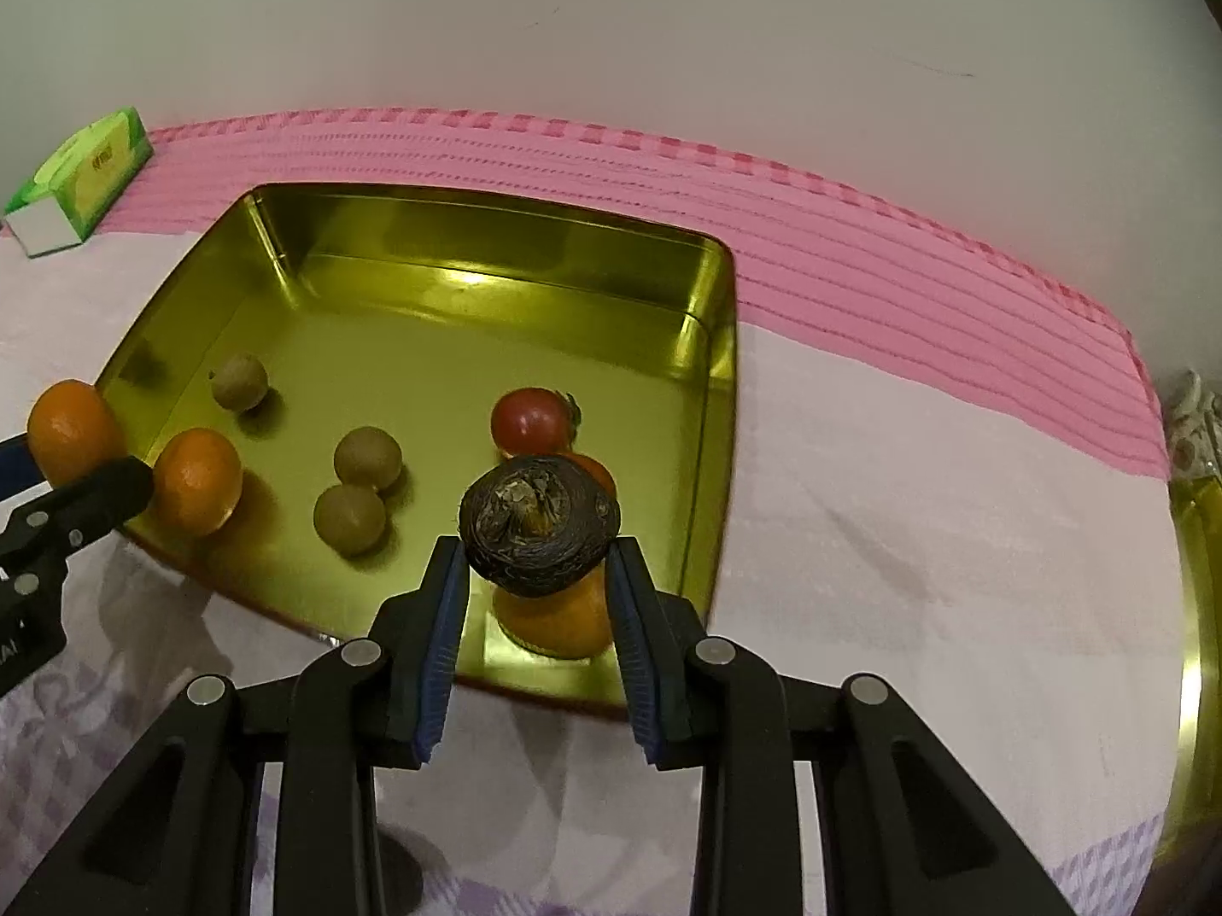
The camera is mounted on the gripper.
Operator: Hauling the orange fruit located at <199, 476> over to the dark brown wrinkled fruit located at <536, 522>, which side of the orange fruit located at <199, 476> is the trailing side, right or left?
Robot: left
Operator: If I poke the left side of the dark brown wrinkled fruit located at <536, 522>, as seen in the image, does it move closer to the orange fruit located at <199, 476>?
Robot: no
Operator: Which half of the photo, right or left, would you crop off to keep the part of the gold square tin tray located at <384, 306>?
Robot: right
